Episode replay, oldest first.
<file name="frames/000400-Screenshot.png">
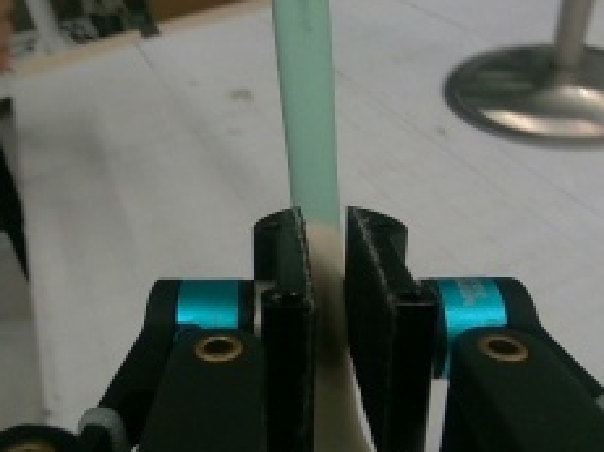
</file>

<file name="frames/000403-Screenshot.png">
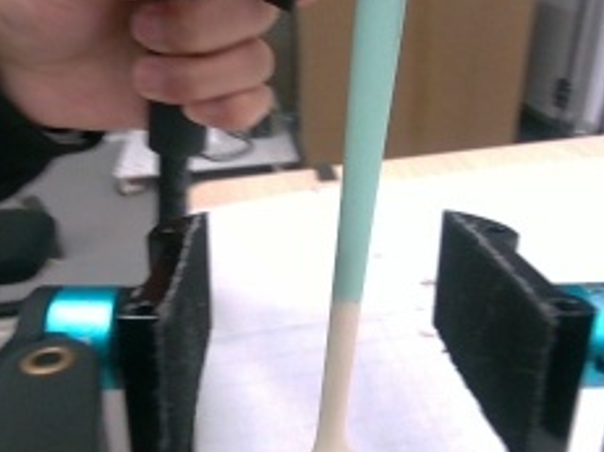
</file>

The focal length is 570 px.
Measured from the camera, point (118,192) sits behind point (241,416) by 191.0 centimetres.
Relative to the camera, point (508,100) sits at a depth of 211.2 centimetres.
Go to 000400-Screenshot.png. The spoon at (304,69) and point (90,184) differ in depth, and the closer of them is the spoon at (304,69).
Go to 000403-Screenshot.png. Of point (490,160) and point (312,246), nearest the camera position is point (312,246).
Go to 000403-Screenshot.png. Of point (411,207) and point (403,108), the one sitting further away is point (403,108).
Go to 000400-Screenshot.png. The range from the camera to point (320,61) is 12.0 centimetres.
